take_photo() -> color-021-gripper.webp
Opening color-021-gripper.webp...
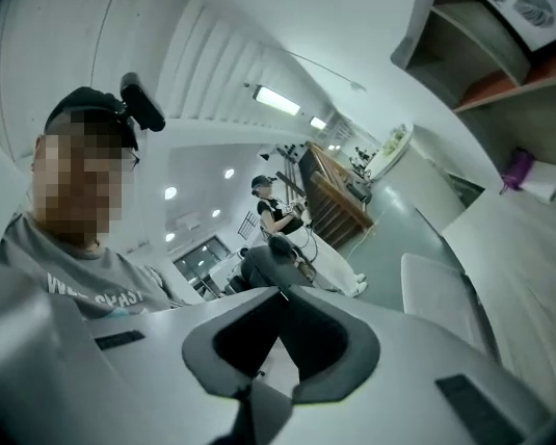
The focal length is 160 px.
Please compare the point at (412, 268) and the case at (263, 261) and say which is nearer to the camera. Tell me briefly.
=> The case at (263, 261) is nearer the lens.
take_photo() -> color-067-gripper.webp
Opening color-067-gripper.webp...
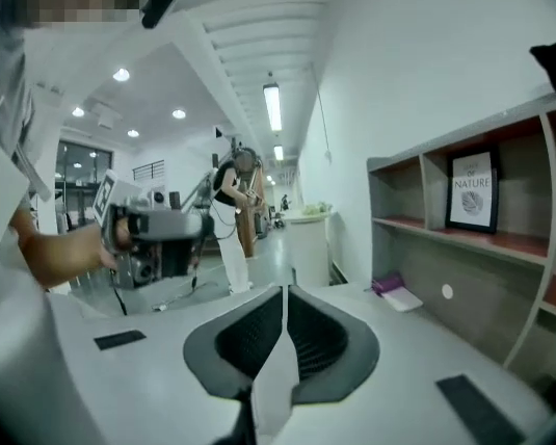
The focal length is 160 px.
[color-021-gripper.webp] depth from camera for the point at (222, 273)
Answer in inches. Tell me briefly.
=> 9.7 inches from the camera.
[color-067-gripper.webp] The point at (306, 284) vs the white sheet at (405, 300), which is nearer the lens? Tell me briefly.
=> Looks like the white sheet at (405, 300).
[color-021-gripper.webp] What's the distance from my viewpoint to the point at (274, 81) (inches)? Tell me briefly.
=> Around 73.0 inches.
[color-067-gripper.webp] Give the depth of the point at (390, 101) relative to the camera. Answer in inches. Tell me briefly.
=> Somewhere near 18.7 inches.
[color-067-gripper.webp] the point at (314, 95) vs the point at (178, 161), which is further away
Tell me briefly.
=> The more distant is the point at (178, 161).
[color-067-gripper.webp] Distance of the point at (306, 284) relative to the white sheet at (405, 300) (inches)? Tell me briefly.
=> The distance is about 34.3 inches.
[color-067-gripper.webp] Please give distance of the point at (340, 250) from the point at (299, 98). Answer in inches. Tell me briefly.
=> My estimate is 95.0 inches.
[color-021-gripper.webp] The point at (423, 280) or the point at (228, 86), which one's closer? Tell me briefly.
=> Closer: the point at (423, 280)
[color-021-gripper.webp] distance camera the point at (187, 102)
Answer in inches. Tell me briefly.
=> 50.1 inches or so.
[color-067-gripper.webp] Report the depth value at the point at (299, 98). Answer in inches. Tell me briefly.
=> The camera is 83.5 inches from the point at (299, 98).
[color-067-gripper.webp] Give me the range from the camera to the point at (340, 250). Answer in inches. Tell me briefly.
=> 61.5 inches from the camera.
